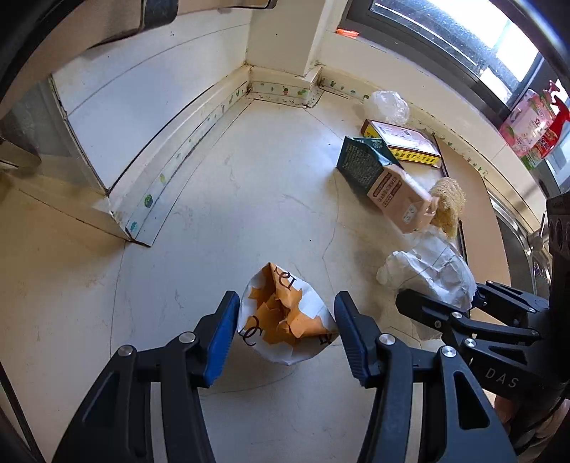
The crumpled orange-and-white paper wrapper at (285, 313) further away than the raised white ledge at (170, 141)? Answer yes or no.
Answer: No
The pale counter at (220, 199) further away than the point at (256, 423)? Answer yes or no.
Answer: Yes
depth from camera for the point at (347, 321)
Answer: 9.0 cm
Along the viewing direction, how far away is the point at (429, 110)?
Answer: 29.8 cm
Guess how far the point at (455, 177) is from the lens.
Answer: 26.7 cm
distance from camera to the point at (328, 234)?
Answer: 18.2 cm
